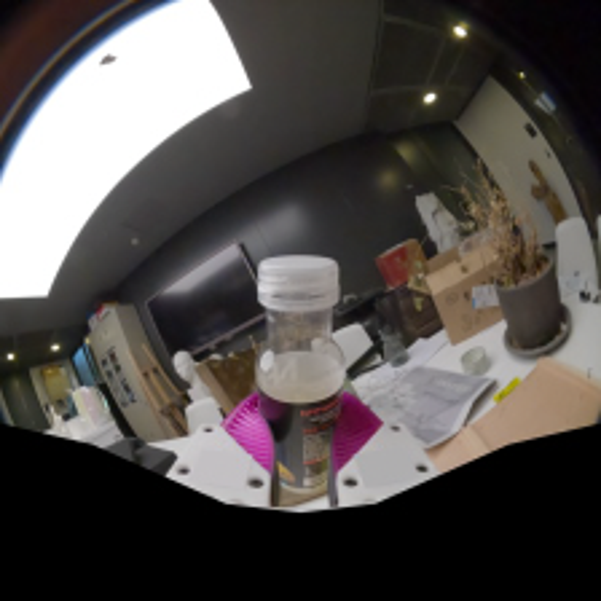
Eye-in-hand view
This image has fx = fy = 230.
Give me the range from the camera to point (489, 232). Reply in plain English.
0.43 m, roughly.
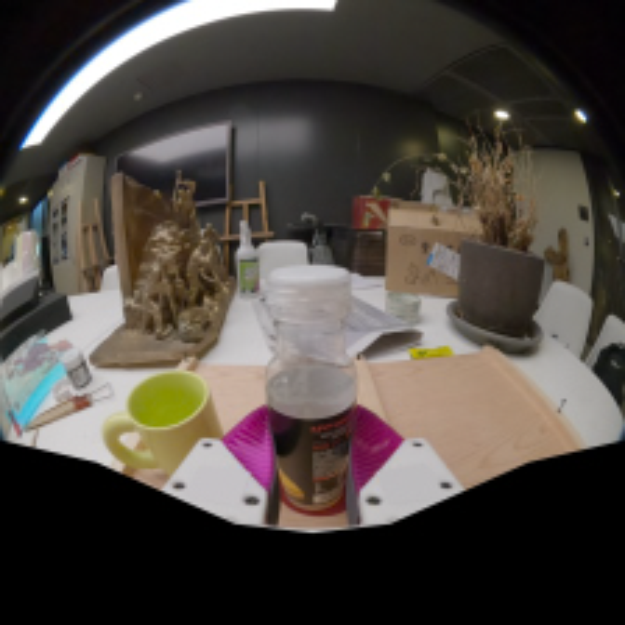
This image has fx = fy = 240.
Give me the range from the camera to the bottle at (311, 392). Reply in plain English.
0.10 m, roughly.
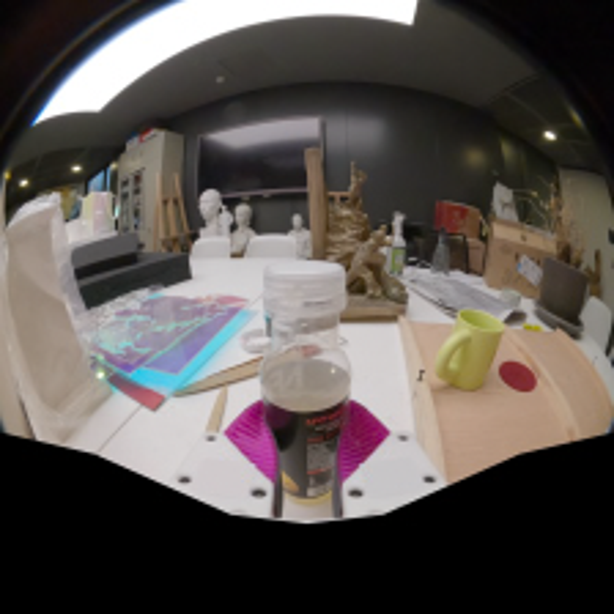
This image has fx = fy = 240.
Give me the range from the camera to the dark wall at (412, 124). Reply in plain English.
1.87 m, roughly.
